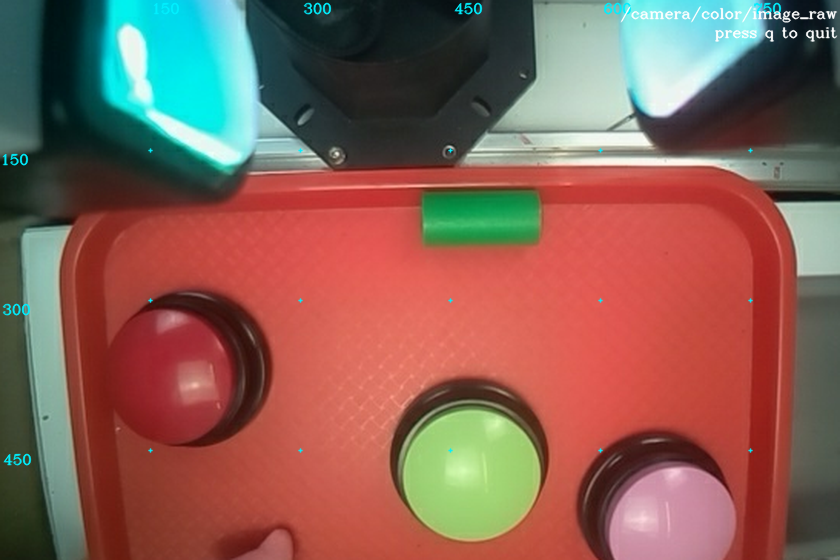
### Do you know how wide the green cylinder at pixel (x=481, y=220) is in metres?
Approx. 0.029 m

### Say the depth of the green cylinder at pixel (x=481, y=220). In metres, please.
Approx. 0.255 m

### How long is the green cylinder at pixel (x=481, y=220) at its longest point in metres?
Approx. 0.061 m

